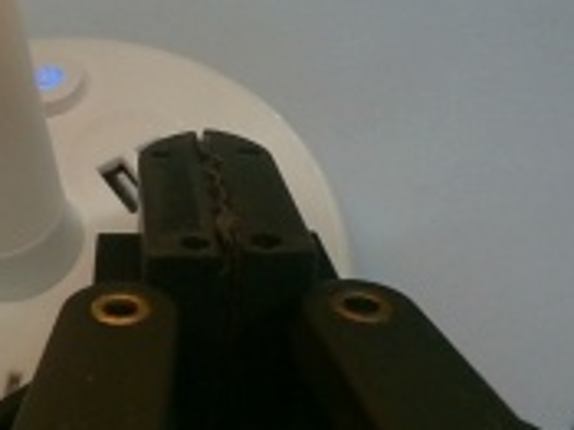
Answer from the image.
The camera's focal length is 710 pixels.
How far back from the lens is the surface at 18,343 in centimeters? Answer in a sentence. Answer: The camera is 11.0 centimetres from the surface at 18,343.
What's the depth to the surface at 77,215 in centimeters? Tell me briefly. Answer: 12.1 centimetres or so.
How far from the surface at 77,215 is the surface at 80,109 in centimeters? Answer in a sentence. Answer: They're about 3.0 centimetres apart.
